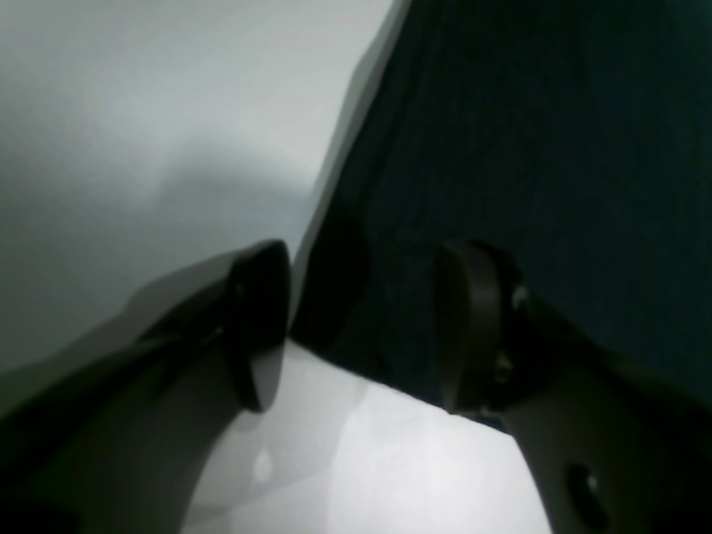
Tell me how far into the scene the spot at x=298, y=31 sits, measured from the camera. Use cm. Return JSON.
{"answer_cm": 12.3}

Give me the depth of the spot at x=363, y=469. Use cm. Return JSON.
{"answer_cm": 11.2}

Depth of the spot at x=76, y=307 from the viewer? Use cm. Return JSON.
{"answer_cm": 9.0}

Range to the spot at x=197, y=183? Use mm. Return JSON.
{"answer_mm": 104}

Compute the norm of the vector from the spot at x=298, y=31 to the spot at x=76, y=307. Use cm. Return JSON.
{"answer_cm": 9.8}

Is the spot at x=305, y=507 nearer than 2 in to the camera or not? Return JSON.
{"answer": false}

